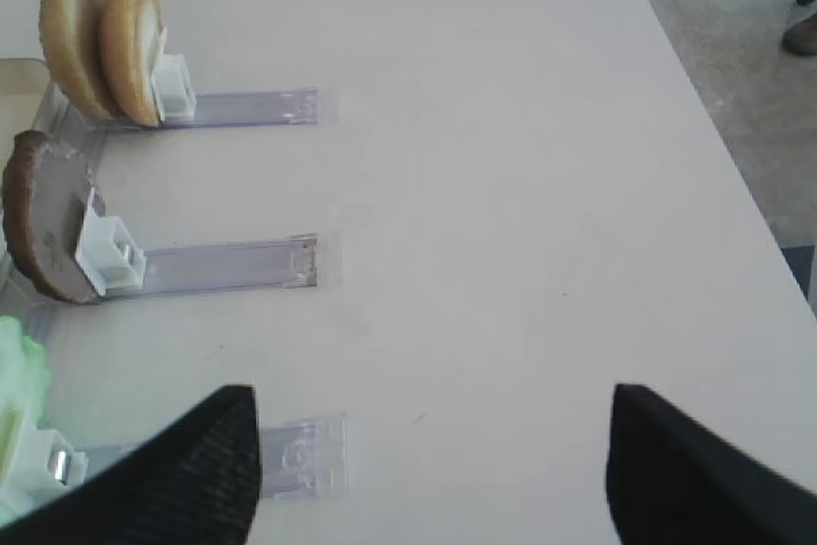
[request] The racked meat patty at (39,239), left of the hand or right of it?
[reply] Left.
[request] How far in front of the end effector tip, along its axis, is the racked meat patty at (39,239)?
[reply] 7.8 inches.
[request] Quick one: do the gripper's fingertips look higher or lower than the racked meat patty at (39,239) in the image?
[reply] Lower.
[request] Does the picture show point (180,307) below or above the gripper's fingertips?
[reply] Above.
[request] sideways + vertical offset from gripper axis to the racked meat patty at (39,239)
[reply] 7.3 inches to the left and 1.0 inches down.
